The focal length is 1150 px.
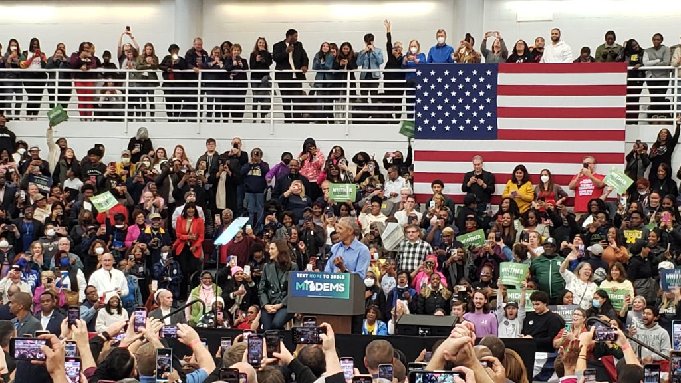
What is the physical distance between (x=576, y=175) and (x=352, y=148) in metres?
4.07

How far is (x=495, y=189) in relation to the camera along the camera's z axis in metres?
18.0

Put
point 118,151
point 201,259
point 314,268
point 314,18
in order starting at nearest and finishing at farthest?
point 314,268 → point 201,259 → point 118,151 → point 314,18

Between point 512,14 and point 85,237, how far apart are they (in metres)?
10.5

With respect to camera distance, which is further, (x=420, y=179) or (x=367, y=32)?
(x=367, y=32)

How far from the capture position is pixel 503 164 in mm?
18312

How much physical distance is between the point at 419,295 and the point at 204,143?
7514 millimetres

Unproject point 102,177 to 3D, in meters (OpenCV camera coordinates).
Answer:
(-3.86, -0.22, 18.58)

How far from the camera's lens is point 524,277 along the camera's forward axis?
1382 cm

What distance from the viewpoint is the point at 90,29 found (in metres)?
25.0

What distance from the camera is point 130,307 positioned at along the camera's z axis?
1506cm

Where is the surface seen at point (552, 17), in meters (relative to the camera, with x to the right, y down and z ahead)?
(4.24, -3.47, 22.89)

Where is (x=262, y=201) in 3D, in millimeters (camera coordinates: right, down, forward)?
(-1284, 158, 18859)

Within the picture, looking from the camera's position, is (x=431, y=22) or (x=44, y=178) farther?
(x=431, y=22)

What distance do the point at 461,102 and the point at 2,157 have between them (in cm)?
768

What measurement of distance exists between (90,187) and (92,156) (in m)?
1.33

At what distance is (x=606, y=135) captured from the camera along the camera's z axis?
18000mm

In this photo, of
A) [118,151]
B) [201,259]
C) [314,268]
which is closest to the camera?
[314,268]

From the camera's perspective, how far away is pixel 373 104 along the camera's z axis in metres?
19.9

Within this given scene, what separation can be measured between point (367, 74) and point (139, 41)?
631 cm

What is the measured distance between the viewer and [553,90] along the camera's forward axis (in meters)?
18.3

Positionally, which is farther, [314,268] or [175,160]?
[175,160]

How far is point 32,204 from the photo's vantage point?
701 inches
